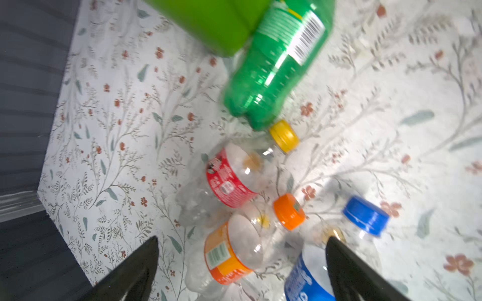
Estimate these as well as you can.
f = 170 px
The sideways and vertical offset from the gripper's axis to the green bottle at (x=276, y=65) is 3.2 centimeters to the right and 8.4 centimeters up.
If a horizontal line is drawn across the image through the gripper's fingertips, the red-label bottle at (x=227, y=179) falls above it.
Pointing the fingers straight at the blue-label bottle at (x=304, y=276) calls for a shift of 5.8 centimeters to the right and 7.5 centimeters down.
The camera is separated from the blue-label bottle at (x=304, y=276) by 15.2 centimeters.
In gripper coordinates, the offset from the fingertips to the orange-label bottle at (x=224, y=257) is 1.5 centimeters to the left, 8.2 centimeters down and 4.8 centimeters forward.
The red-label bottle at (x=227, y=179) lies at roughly 16.3 centimeters from the camera.
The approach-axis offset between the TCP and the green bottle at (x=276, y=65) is 9.6 centimeters.
